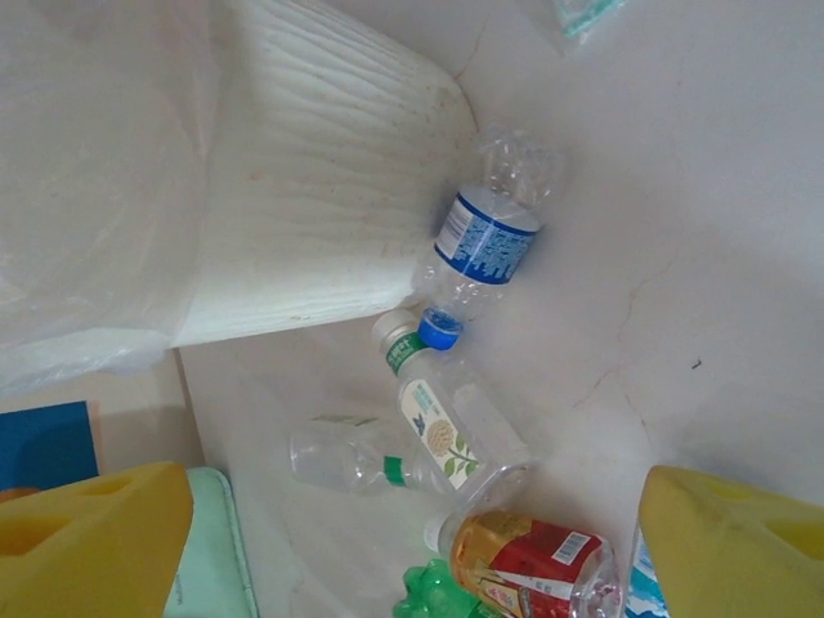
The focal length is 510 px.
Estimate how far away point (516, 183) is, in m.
0.297
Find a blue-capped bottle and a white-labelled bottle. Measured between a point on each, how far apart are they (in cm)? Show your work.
Blue-capped bottle: at (493, 222), depth ≈ 30.1 cm
White-labelled bottle: at (362, 456), depth ≈ 41.1 cm
Offset across the image ≈ 19.3 cm
Depth offset = 41.1 - 30.1 = 11.0 cm
Total distance = √(offset across the image² + depth offset²) = √(19.3² + 11.0²) = 22.2 cm
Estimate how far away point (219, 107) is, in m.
0.215
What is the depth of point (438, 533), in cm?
36.3
